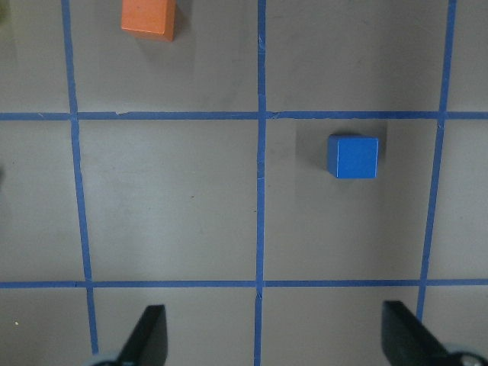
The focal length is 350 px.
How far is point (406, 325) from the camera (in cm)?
12.4
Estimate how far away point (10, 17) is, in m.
0.44
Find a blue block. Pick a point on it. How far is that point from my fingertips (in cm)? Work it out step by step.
Where the fingertips would meet: pixel (271, 311), depth ~ 16.0 cm
Blue block: pixel (351, 152), depth ~ 42.4 cm
Ahead = object depth - fingertip depth = 42.4 - 16.0 = 26.4 cm
Right of the fingertips ~ 11.6 cm
Down from the fingertips ~ -9.5 cm
Total distance = sqrt(ahead**2 + right**2 + down**2) = sqrt(26.4**2 + 11.6**2 + (-9.5)**2) = 30.4 cm
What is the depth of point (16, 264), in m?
0.50
